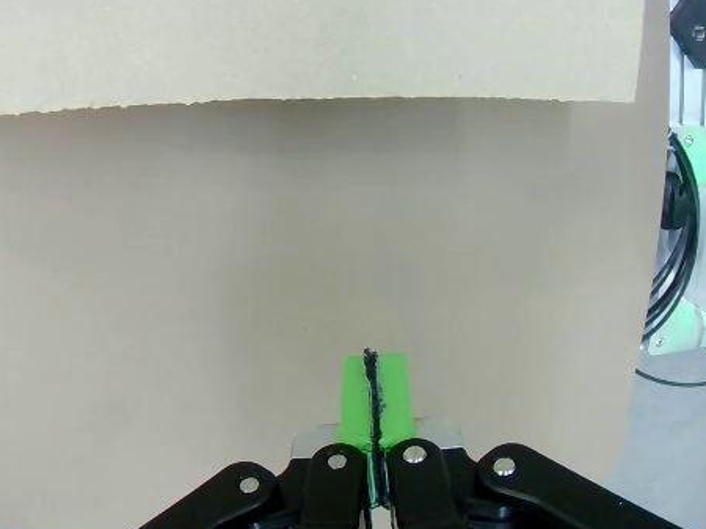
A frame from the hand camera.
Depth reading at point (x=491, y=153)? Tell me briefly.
Somewhere near 32.7 centimetres.
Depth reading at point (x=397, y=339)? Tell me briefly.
Somewhere near 36.4 centimetres.
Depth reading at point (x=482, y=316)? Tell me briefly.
Somewhere near 36.4 centimetres.
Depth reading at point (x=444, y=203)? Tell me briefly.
Somewhere near 33.5 centimetres.
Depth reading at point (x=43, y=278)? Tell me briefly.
Somewhere near 32.9 centimetres.
